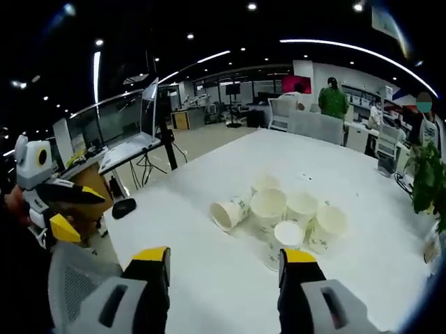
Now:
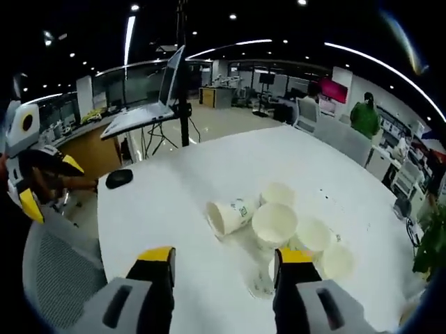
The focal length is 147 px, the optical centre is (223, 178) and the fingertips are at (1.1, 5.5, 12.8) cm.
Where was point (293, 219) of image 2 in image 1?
[282, 197]
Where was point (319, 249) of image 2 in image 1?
[311, 213]
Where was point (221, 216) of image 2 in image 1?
[226, 211]
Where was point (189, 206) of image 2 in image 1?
[194, 214]
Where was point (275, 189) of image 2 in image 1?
[262, 180]
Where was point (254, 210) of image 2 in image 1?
[250, 200]
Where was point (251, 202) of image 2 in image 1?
[246, 196]
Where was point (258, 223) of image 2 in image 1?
[256, 207]
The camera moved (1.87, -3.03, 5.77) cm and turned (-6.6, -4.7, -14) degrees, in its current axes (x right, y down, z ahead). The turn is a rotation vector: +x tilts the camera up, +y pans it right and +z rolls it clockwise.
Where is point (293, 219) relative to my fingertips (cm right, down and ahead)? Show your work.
Same point in image 1: (282, 197)
Lens distortion: too large to triangulate
Depth: about 21.3 cm
Right of the camera: about 11.3 cm
Down from the camera: about 6.7 cm
From the fingertips = (right, down, depth) - fingertips = (11.3, 6.7, 21.3) - (1.1, 5.5, 12.8) = (10.2, 1.2, 8.5) cm
If I closed now, would that point be between the fingertips? no
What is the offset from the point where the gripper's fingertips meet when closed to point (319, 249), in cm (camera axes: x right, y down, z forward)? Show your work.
Same point in image 1: (311, 213)
Lens distortion: too large to triangulate
Depth: about 17.2 cm
Right of the camera: about 14.9 cm
Down from the camera: about 11.1 cm
From the fingertips = (right, down, depth) - fingertips = (14.9, 11.1, 17.2) - (1.1, 5.5, 12.8) = (13.8, 5.6, 4.4) cm
If I closed now, would that point be between the fingertips? no
